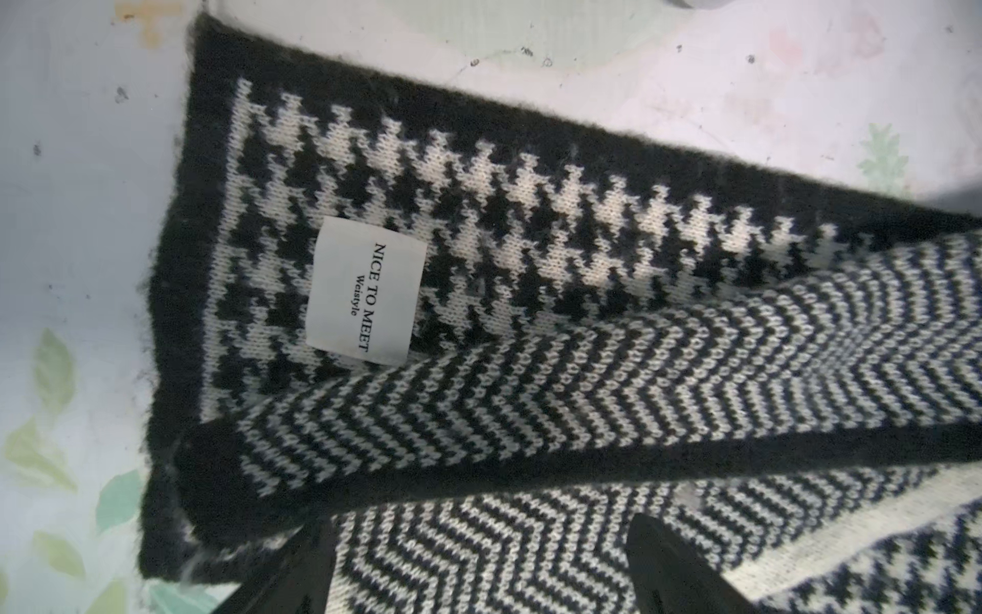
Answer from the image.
- What width must the gripper clear to close on the white label near (370, 261)?
Options: 111mm | 41mm | 67mm | 182mm
- 41mm
- depth of the white label near (370, 261)
Options: 388mm | 78mm | 133mm | 227mm
- 133mm
